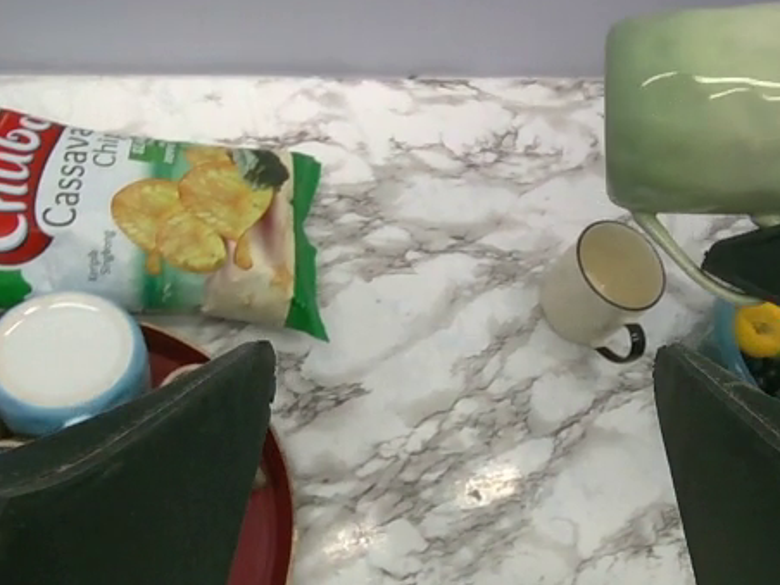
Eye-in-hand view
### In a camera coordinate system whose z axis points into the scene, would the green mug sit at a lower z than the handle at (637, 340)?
yes

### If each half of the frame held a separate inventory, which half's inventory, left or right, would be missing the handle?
left

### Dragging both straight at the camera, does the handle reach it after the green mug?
yes

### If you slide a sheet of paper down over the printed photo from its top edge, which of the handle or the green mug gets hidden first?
the green mug

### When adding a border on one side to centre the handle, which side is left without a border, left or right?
left

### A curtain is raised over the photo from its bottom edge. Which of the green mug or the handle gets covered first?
the handle

